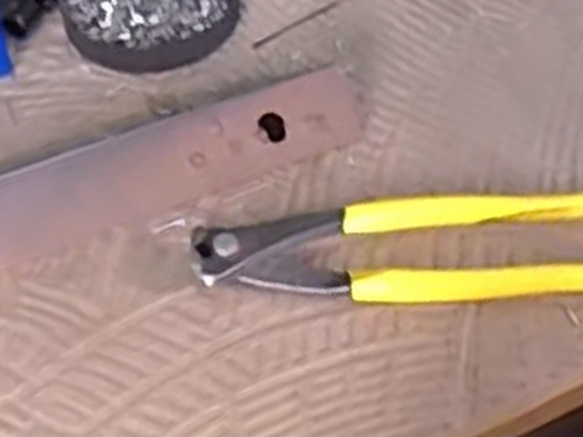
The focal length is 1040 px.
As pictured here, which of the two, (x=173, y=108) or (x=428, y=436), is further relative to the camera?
(x=173, y=108)

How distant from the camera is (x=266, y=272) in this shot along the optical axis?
1.338 ft

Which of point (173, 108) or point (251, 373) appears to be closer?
point (251, 373)

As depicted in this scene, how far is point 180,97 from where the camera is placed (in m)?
0.481

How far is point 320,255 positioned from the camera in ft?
1.363

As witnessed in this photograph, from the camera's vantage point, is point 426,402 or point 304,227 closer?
point 426,402

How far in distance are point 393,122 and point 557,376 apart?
142mm

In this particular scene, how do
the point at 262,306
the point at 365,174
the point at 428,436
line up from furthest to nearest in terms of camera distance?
the point at 365,174, the point at 262,306, the point at 428,436

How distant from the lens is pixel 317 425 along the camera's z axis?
0.370 m

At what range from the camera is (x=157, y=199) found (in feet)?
1.431

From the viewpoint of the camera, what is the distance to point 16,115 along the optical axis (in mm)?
476

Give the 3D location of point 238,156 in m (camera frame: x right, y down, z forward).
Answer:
(-0.022, -0.027, 0.443)

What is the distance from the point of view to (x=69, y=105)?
47.9cm

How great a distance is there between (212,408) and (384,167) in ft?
0.441

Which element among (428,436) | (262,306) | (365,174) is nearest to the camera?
(428,436)

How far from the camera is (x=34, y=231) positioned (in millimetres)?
429

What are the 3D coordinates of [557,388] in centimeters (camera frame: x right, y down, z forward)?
(9.7, 6.2, 37.9)

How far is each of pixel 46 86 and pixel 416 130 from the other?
0.570 feet

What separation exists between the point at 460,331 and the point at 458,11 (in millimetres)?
193

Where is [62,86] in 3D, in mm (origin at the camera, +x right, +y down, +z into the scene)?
(-107, -62, 488)

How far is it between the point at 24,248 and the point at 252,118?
0.109 m

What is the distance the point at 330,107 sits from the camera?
45.2cm

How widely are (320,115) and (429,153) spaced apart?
2.00 inches
